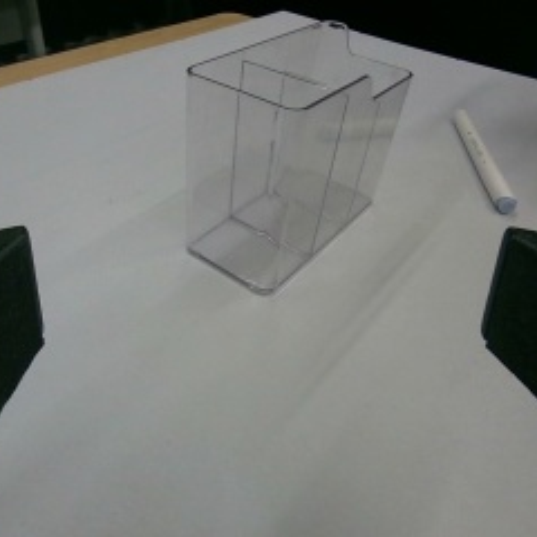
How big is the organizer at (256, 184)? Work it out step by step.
Real span ≈ 13.9 cm
Edge pixels: (294, 272), (300, 31)
Apparent span = √((300 − 294)² + (272 − 31)²) = 241 px
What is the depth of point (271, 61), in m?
0.262
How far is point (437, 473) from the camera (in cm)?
19.0
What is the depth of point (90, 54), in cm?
57.9
